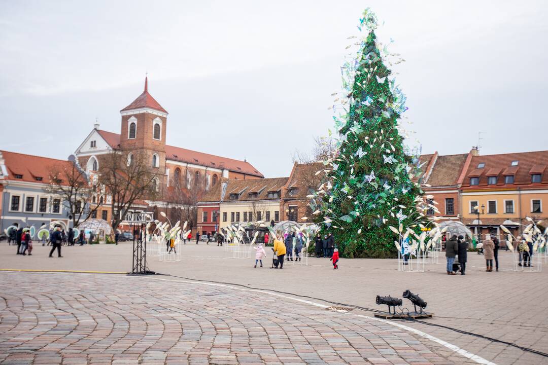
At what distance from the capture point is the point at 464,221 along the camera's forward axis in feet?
189

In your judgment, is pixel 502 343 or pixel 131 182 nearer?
pixel 502 343

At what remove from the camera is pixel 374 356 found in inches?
231

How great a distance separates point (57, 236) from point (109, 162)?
35160 mm

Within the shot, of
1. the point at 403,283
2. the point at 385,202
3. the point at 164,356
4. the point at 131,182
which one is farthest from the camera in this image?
the point at 131,182

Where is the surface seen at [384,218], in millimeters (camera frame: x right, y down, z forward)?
(6047, 1988, 27500)

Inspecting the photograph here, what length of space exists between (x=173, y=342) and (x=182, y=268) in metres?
13.8

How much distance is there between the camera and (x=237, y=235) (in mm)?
29797

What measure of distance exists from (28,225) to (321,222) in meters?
55.6

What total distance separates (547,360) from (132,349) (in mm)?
4918

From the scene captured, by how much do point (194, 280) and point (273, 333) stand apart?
27.4ft

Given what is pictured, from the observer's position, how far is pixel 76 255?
29672mm

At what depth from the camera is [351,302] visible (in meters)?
10.7

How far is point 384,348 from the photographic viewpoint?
6301 mm

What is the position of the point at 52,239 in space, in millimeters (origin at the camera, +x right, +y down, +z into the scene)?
(-12081, 3079, 27312)

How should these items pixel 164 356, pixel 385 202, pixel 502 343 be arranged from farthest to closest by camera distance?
1. pixel 385 202
2. pixel 502 343
3. pixel 164 356

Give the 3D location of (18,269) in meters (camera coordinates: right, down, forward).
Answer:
(-9.48, 3.23, 18.62)

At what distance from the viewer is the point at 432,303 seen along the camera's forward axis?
10695mm

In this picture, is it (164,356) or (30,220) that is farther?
(30,220)

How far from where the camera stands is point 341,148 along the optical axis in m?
29.9

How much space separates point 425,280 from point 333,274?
11.0 feet

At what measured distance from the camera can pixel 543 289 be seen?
1357cm

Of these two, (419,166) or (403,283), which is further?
(419,166)
